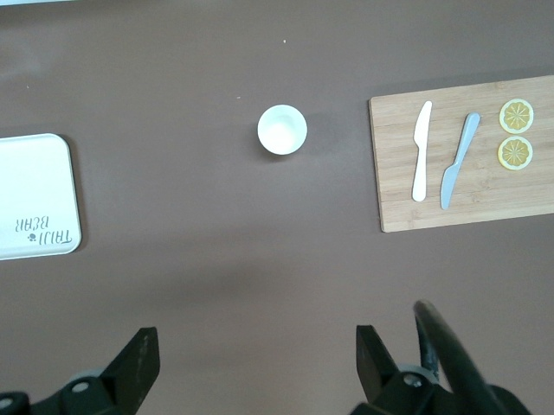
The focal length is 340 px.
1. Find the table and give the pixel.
(256, 339)
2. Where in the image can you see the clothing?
Clothing not found.
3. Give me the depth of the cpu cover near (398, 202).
No cpu cover visible.
